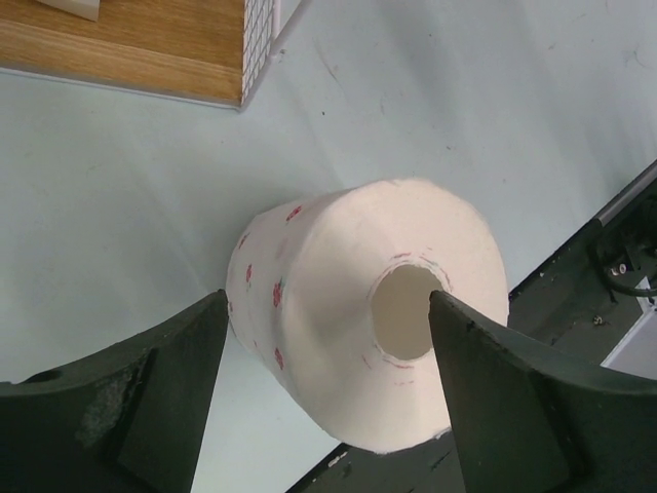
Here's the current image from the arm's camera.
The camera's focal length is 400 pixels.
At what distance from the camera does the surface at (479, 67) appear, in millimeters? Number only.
338

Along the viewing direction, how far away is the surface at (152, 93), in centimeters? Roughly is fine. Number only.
23

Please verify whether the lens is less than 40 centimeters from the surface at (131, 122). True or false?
True.

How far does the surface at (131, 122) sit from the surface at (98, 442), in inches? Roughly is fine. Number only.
8

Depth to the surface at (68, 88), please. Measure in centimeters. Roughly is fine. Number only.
21

